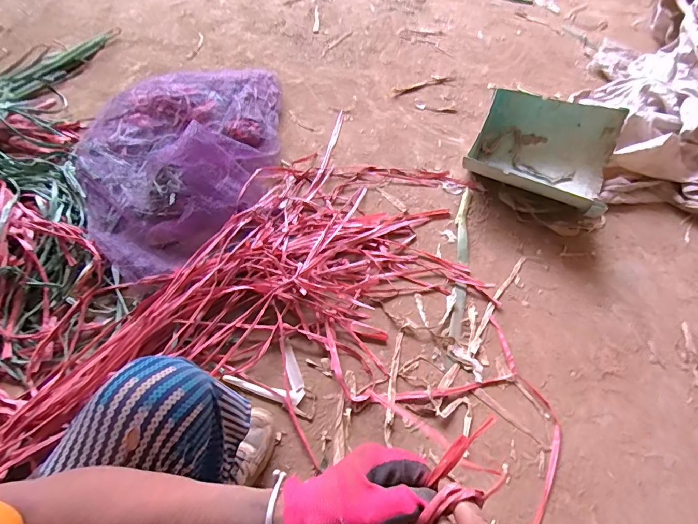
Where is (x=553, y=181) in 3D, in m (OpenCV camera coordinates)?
(0.558, -0.220, 1.064)

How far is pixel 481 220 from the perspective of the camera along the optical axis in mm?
1010

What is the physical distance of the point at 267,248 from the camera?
2.865 feet

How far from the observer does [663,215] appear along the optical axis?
3.427 feet

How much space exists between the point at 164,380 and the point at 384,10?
1605 mm

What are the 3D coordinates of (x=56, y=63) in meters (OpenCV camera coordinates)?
(-0.901, -0.611, 1.200)

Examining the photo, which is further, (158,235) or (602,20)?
(602,20)

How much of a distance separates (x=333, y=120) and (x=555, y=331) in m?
0.830

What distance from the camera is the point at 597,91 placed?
1.276 m

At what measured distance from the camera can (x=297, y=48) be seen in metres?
1.349

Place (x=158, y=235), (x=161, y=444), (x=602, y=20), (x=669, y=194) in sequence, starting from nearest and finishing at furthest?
(x=161, y=444) < (x=158, y=235) < (x=669, y=194) < (x=602, y=20)

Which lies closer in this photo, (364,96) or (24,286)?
(24,286)

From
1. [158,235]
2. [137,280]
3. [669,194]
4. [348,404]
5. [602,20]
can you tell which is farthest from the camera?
[602,20]

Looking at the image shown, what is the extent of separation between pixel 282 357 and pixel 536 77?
49.27 inches

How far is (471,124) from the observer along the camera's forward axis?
1.203 metres

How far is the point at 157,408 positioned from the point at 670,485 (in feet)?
2.931

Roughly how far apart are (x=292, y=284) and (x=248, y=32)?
1.043 m

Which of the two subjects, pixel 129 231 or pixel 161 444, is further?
pixel 129 231

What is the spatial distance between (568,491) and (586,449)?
88 millimetres

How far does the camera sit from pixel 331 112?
119.4 cm

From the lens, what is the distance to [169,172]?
97.6 cm

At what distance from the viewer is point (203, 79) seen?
1116 millimetres

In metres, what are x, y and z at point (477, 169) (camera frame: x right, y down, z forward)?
(0.325, -0.235, 0.984)
